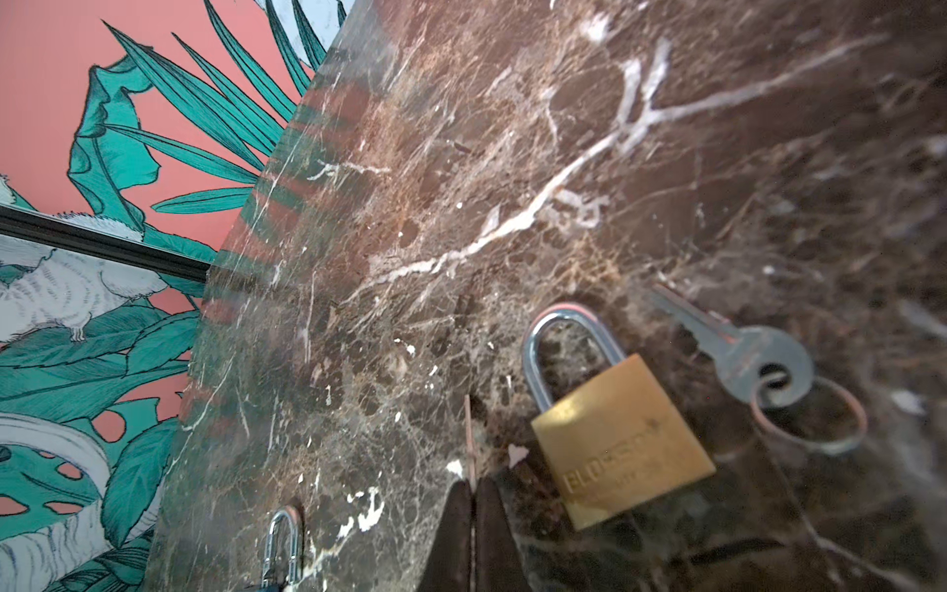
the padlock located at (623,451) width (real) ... 34 millimetres
